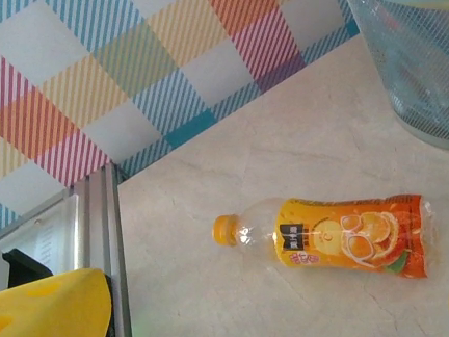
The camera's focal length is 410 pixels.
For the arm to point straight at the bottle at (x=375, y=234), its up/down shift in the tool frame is 0.14 m down.
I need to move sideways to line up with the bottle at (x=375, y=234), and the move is 0.08 m to the right.
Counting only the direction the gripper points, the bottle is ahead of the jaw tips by 0.18 m.
